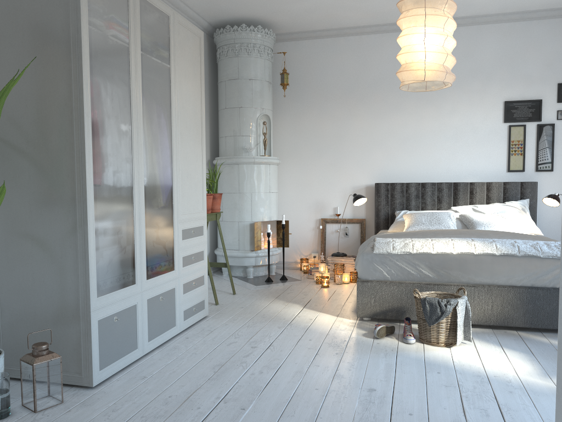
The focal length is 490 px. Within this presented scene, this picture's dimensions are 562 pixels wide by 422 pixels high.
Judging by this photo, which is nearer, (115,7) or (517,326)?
(517,326)

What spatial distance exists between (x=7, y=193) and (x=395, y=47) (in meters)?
4.45

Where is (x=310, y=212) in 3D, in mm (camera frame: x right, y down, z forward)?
(363, -92, 5910)

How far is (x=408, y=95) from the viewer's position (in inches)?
218

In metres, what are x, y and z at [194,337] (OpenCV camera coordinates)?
(-0.59, 0.79, 3.29)

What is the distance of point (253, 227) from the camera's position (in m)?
5.34

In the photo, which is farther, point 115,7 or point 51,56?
point 115,7

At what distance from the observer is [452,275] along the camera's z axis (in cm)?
341

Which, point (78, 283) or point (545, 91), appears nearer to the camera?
point (78, 283)

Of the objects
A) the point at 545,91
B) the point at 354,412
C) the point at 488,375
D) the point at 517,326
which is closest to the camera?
the point at 354,412

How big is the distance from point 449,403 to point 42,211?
219 cm

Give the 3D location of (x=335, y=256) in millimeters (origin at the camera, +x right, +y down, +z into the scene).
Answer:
(606, 407, 5455)

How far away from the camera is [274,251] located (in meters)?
5.48

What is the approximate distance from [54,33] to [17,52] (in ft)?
0.76

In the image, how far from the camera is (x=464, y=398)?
2320 mm

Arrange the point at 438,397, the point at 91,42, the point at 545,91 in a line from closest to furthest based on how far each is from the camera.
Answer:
the point at 438,397
the point at 91,42
the point at 545,91

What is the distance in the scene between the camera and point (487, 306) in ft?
11.1

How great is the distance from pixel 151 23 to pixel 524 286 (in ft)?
12.0

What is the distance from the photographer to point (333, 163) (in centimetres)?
579

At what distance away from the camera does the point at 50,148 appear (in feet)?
7.93

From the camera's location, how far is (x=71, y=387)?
2.47 metres

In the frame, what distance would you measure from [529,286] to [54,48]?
323 centimetres

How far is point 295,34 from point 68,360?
452 cm
